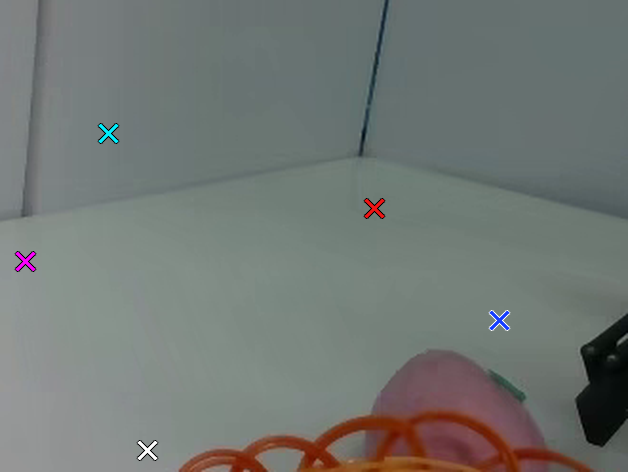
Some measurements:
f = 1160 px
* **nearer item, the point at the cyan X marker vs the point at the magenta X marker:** point at the magenta X marker
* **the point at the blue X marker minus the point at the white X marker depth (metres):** 0.19
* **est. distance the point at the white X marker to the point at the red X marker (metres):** 0.40
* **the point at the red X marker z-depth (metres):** 0.79
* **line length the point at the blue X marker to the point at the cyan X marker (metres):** 0.26
